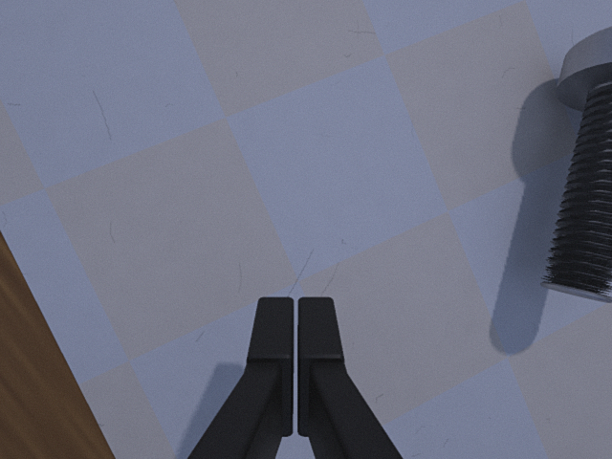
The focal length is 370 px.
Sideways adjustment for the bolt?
right 9.2 cm
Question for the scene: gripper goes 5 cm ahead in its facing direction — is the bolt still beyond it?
no
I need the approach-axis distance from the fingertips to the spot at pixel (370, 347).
about 2.5 cm
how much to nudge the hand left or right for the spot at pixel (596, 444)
right 11.5 cm
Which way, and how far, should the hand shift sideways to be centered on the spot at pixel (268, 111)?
left 0.9 cm
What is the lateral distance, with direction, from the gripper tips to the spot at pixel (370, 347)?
right 2.6 cm
